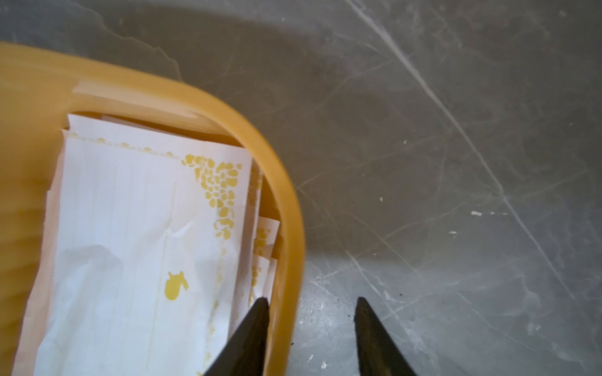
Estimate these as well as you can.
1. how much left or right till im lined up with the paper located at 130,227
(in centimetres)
Left: 9.5 centimetres.
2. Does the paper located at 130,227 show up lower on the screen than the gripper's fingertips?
No.
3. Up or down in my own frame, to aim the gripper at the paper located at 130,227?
Up.
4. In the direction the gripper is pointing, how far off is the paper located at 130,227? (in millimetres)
About 28 millimetres.
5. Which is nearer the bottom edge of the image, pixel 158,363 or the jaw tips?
Pixel 158,363.
